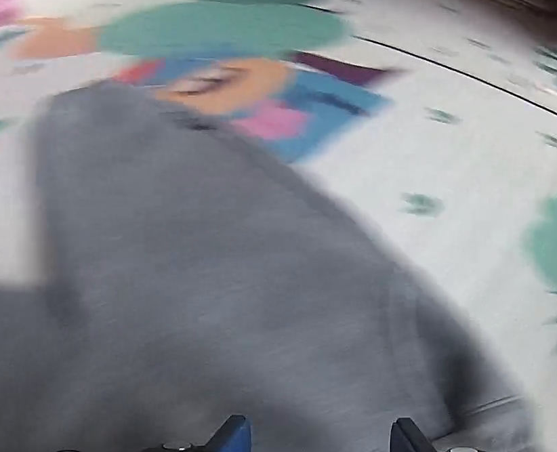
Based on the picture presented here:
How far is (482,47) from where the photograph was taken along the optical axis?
1.977 feet

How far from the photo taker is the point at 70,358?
23.5cm

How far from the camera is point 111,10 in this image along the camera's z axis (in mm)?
725

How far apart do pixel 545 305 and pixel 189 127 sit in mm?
290

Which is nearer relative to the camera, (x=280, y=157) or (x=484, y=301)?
(x=484, y=301)

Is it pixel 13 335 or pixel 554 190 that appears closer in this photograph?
pixel 13 335

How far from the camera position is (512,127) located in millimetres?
440

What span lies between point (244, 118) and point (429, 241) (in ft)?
0.657

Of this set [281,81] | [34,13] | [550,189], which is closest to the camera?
[550,189]

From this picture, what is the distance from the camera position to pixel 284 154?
0.392 meters

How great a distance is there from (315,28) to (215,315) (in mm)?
482

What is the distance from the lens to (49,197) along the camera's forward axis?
356 millimetres

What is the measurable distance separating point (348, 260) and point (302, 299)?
0.126 ft

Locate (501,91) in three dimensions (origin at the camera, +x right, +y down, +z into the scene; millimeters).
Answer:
(237, -156, 502)

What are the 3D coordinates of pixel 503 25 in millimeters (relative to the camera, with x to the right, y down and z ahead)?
(341, -332, 699)

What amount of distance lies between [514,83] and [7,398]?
0.568 m

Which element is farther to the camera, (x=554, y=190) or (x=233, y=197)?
(x=554, y=190)

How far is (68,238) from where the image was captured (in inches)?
12.05

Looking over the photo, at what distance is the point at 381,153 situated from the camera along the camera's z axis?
1.292ft

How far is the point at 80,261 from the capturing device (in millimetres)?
284

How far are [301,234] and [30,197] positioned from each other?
0.714 ft

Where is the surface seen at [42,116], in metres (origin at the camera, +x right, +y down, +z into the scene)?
(-0.234, -0.116, 0.457)

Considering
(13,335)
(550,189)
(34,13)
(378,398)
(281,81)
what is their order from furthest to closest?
1. (34,13)
2. (281,81)
3. (550,189)
4. (13,335)
5. (378,398)
